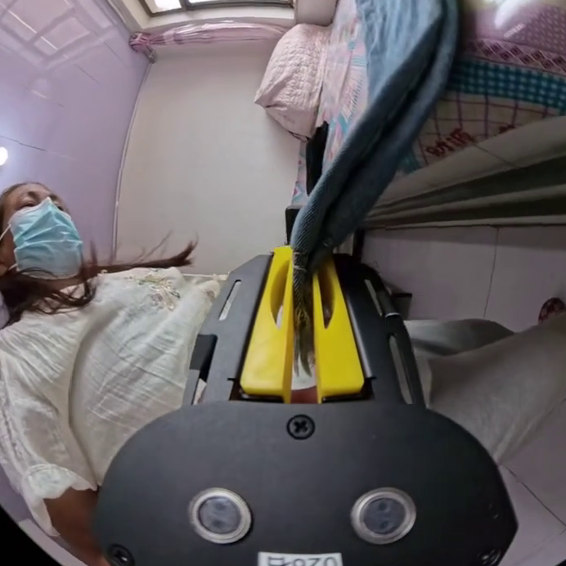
deeper of the point at (388, 254) and the point at (249, 125) - The point at (249, 125).
closest between the point at (154, 151) and the point at (128, 253) - The point at (154, 151).
the point at (236, 235) depth - 239 cm.
sensor-to-point at (172, 149) distance - 212 cm.
